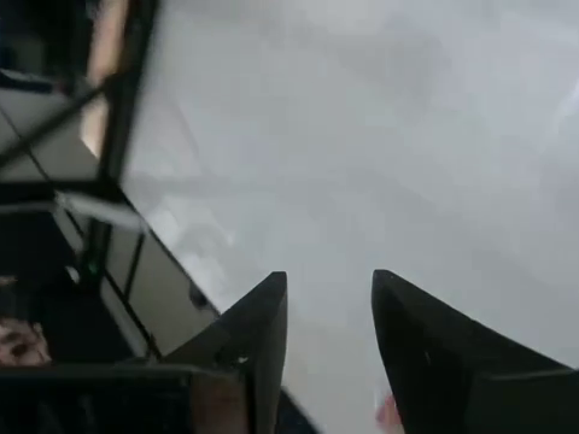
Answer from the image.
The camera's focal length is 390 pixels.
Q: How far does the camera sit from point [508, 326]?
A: approximately 30.8 cm
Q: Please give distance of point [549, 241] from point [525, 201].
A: approximately 3.3 cm
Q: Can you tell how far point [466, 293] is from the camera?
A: approximately 32.7 cm
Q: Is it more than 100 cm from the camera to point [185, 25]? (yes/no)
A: no
